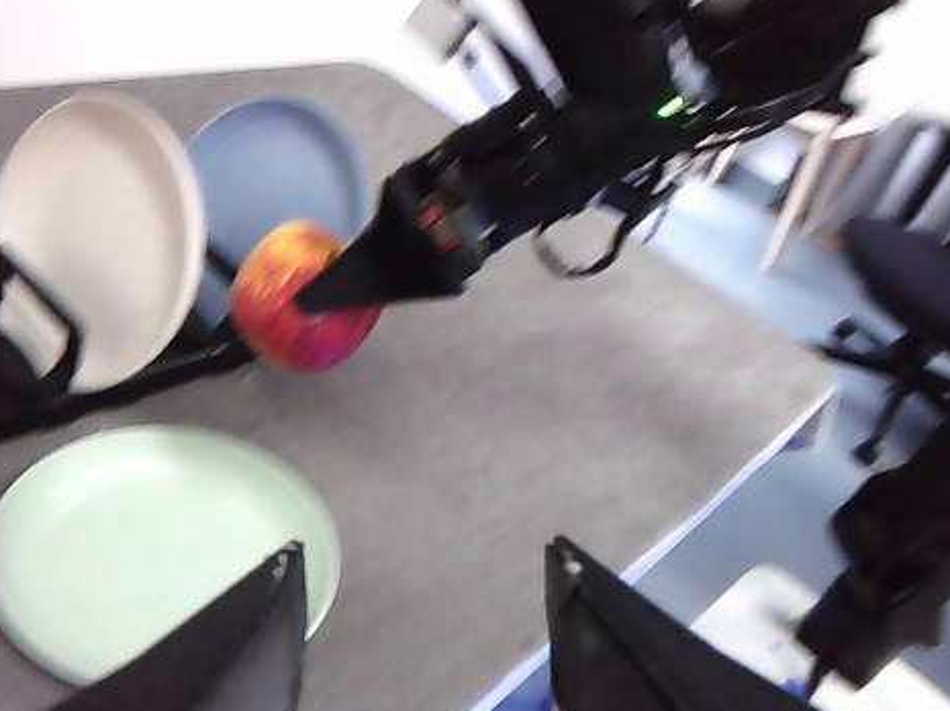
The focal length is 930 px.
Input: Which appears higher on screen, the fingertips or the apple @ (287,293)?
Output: The apple @ (287,293).
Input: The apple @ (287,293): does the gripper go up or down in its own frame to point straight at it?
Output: Down.
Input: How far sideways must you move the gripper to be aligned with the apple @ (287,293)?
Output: Left: 8.0 centimetres.
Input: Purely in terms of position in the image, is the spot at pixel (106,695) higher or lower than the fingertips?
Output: Lower.
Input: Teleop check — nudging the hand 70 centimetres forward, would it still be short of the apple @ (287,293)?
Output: No.
